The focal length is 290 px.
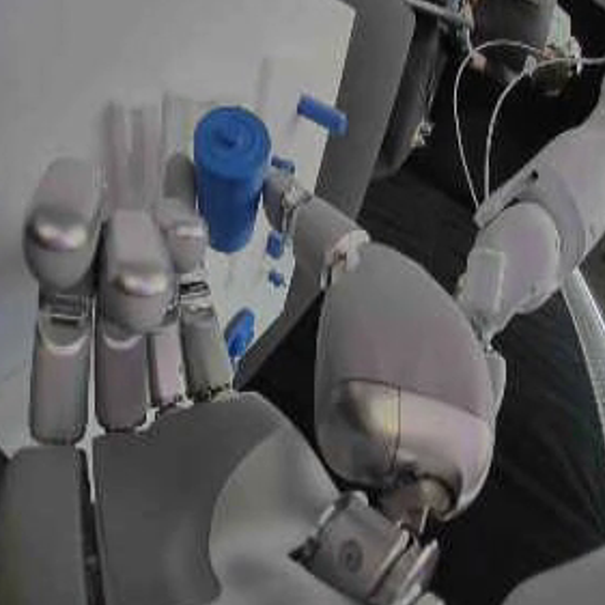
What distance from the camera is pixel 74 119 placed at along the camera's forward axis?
0.081 m

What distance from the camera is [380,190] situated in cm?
229.7

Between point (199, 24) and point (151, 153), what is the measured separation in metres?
0.061

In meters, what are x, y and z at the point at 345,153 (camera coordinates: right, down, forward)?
(0.073, -0.182, 0.425)

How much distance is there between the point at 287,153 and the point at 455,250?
7.232 ft

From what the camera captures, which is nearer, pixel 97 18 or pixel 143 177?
pixel 97 18

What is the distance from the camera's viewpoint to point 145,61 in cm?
9.5

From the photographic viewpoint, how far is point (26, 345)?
110 millimetres

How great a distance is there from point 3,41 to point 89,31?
35mm

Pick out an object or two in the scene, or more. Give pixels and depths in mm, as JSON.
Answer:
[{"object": "board", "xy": [9, 37], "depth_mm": 43}]

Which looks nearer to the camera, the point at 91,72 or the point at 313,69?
the point at 91,72

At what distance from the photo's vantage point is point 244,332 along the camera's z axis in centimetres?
33.7

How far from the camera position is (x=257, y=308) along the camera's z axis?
0.378m

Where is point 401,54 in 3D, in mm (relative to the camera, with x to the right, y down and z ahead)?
(228, -393, 496)

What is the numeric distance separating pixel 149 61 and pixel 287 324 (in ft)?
1.818

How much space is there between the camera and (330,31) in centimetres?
21.6

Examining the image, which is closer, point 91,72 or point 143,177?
point 91,72

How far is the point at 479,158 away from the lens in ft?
8.361
